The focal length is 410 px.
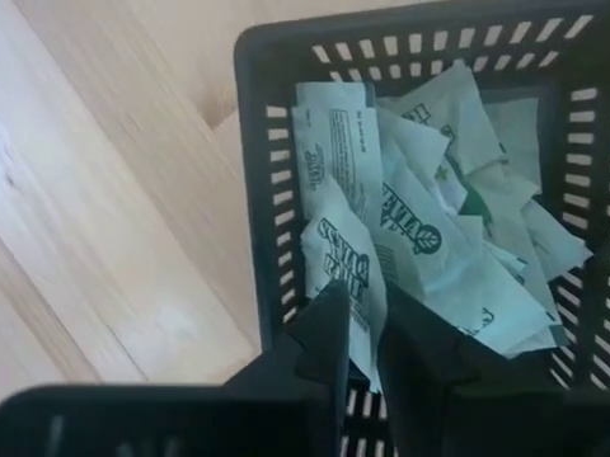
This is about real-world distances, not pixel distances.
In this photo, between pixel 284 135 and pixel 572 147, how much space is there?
9.8cm

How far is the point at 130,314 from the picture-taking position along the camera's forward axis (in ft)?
0.71

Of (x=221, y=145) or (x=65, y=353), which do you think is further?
(x=65, y=353)

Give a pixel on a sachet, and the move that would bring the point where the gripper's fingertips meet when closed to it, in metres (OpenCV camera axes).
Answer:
(342, 259), offset (-0.002, -0.009, 0.021)

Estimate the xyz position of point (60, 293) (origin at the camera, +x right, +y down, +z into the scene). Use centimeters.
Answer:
(-13.3, 3.6, 22.7)

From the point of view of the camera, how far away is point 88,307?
22.4cm

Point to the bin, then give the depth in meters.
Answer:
(264, 191), 0.128 meters

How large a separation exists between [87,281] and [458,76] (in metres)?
0.20

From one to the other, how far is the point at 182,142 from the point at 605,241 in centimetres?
16.5

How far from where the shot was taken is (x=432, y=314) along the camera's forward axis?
0.08m

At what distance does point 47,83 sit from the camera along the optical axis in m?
0.20

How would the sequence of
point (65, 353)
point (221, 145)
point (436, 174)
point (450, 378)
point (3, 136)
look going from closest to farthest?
point (450, 378), point (436, 174), point (221, 145), point (3, 136), point (65, 353)

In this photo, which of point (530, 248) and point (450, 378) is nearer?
point (450, 378)

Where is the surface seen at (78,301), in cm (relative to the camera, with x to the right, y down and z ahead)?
(-12.2, 3.9, 22.5)

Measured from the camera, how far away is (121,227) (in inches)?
8.12

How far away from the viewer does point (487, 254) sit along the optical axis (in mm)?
123

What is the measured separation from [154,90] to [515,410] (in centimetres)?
18.5

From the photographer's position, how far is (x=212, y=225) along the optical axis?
0.19m

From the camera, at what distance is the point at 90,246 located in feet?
0.70
